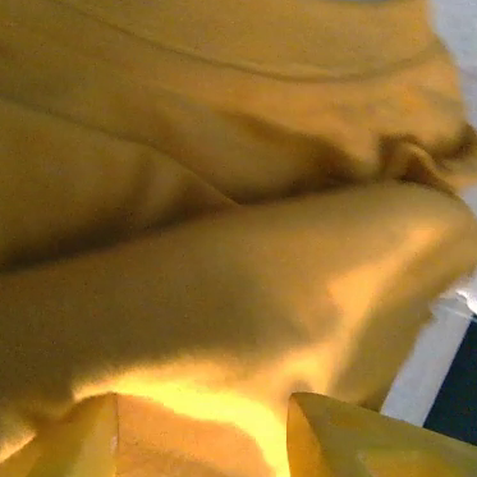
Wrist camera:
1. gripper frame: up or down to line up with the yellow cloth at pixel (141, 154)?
Up.
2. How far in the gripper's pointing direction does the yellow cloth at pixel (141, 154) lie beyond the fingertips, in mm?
20 millimetres.
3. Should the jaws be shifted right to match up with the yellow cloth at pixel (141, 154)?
Nope.
